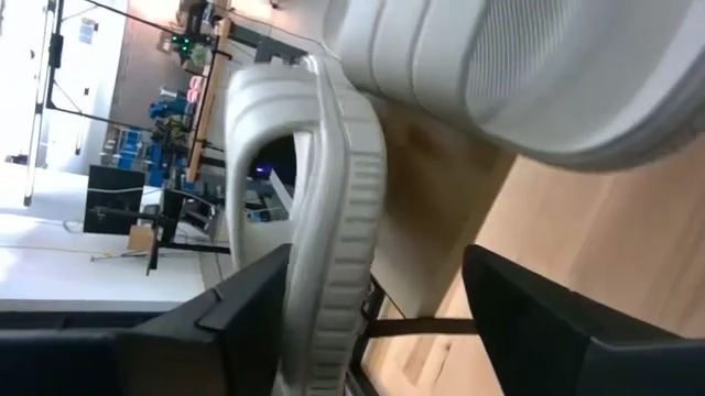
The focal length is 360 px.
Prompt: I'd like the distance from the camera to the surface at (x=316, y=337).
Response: 3.6 in.

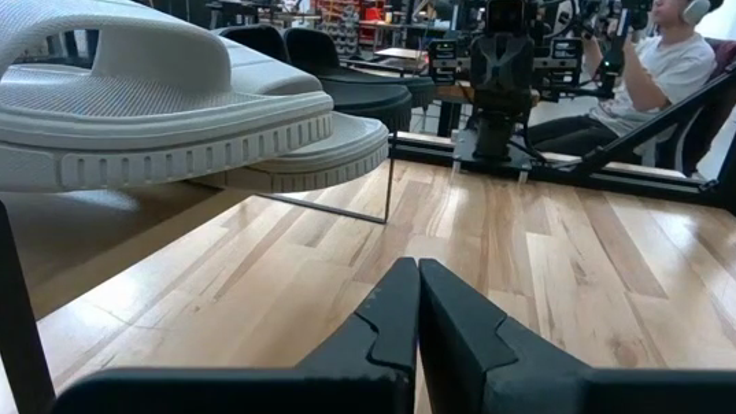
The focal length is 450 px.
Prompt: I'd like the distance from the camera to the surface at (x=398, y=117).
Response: 12.6 in.

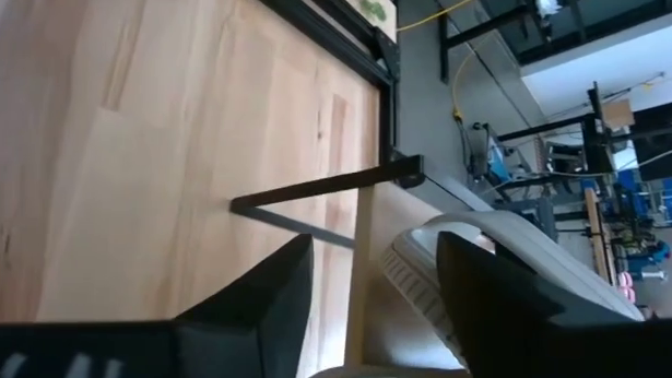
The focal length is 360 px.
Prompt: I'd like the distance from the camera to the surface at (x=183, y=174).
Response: 11.0 in.

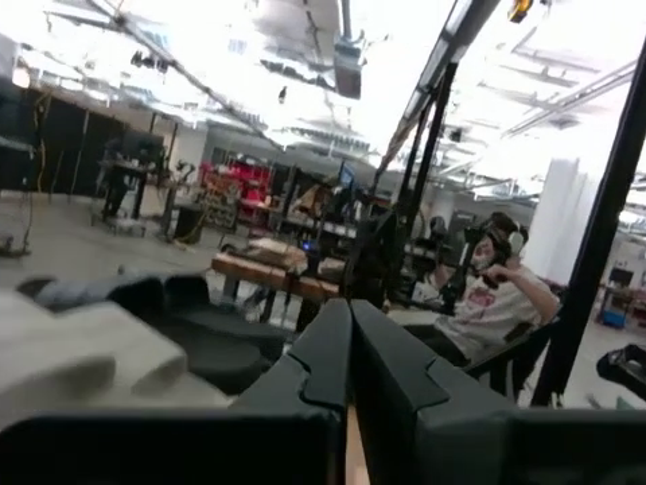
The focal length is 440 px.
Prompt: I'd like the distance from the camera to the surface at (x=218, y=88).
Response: 218.9 in.

